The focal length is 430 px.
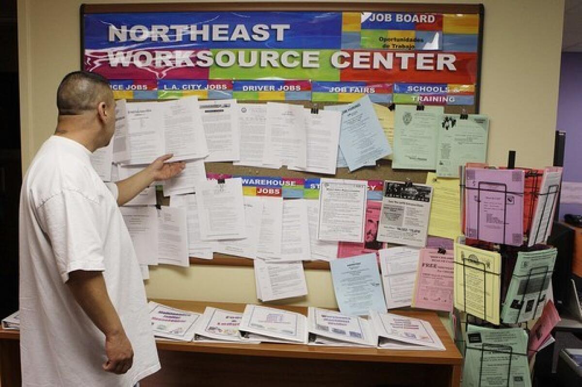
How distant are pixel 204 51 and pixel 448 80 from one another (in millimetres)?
994

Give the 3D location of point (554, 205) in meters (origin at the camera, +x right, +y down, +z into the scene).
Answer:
(0.87, 0.04, 1.43)

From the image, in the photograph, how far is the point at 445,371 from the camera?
5.18ft

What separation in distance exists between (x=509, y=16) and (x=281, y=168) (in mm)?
1082

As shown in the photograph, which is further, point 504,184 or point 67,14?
point 67,14

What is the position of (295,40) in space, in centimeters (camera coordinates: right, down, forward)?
(2, -62, 176)

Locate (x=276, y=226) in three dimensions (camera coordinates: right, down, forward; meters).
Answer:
(-0.06, 0.14, 1.80)

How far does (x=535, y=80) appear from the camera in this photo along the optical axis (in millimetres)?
1708

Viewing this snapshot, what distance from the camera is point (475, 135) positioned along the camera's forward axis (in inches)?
67.4

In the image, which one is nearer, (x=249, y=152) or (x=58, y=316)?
(x=58, y=316)

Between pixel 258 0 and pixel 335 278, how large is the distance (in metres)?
1.19

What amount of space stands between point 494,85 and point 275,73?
2.88ft

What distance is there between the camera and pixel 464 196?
144 cm

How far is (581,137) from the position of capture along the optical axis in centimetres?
475

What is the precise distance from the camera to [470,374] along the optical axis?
144 centimetres

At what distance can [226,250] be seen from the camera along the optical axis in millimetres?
1839

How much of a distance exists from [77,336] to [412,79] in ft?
4.85

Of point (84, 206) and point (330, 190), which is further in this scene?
point (330, 190)

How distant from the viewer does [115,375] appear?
1286 millimetres

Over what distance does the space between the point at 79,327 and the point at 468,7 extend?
177 centimetres

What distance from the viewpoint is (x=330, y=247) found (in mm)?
1802
